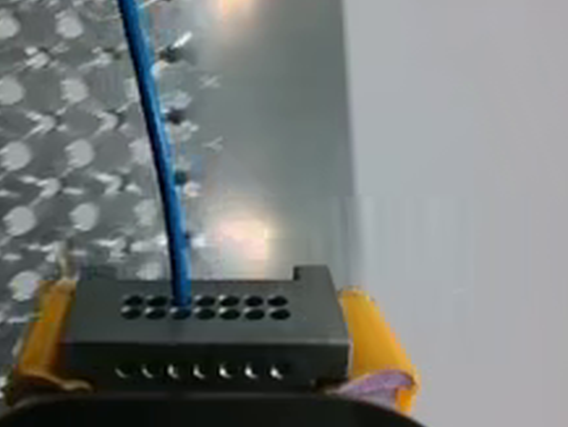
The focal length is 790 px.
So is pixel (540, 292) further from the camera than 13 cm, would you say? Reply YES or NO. YES.
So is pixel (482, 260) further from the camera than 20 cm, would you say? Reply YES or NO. YES.
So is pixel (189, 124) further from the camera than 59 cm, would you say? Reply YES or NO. NO.
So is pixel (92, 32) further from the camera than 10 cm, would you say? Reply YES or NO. YES.
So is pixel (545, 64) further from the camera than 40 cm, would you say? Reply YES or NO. NO.
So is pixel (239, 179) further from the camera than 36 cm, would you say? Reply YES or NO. NO.
